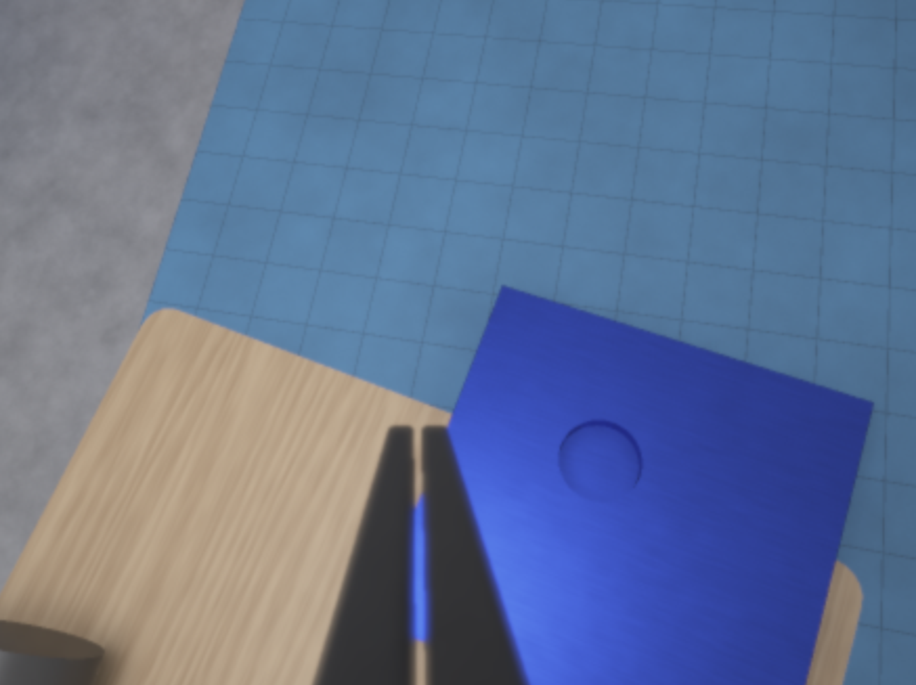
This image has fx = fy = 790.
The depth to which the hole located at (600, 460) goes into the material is 0.5in.
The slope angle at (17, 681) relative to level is 41 degrees.
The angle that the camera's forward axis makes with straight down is 18 degrees.
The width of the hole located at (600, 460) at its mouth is 1.3in.
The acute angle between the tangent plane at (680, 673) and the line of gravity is 90 degrees.
